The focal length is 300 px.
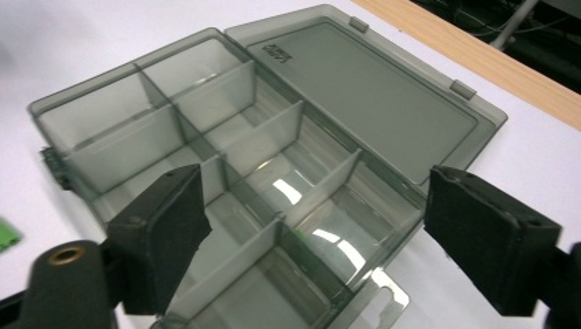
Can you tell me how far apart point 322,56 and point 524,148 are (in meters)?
0.181

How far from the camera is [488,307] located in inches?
6.67

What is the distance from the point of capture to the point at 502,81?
1.036 ft

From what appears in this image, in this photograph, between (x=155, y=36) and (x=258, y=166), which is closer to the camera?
(x=258, y=166)

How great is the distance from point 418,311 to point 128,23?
0.336 metres

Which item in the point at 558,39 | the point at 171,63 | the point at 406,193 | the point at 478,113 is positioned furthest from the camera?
the point at 558,39

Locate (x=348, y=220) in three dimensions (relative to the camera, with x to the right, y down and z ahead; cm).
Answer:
(3.8, 3.6, 19.1)

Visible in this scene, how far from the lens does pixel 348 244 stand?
0.598 ft

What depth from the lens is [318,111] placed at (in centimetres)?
18.4

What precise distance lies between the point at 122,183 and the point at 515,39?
1878 mm

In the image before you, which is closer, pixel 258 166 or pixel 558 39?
pixel 258 166

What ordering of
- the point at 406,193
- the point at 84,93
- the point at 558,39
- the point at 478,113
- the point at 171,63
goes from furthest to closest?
1. the point at 558,39
2. the point at 478,113
3. the point at 171,63
4. the point at 84,93
5. the point at 406,193

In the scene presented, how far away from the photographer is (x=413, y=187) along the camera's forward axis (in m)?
0.158

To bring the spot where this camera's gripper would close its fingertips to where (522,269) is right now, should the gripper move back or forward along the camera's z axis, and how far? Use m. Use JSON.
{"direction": "back", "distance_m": 0.048}

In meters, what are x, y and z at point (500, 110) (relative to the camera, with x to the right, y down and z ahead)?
(0.170, -0.043, 0.239)

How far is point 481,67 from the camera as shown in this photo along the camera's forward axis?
325 millimetres

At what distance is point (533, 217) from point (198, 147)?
171 mm

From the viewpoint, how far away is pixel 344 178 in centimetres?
19.1

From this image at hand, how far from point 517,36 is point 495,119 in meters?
1.685

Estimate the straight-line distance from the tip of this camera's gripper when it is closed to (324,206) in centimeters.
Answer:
8.6

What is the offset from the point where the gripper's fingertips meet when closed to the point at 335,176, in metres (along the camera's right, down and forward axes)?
(0.016, 0.000, 0.055)

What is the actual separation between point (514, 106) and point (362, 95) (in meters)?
0.136

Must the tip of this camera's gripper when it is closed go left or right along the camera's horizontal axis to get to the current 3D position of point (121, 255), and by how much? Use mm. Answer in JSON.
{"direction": "left", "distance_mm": 45}

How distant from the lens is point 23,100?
0.223 metres

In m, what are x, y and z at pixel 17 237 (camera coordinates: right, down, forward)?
(-0.153, 0.042, 0.166)

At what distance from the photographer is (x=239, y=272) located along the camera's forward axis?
16.0 centimetres

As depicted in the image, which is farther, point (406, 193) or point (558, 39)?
point (558, 39)
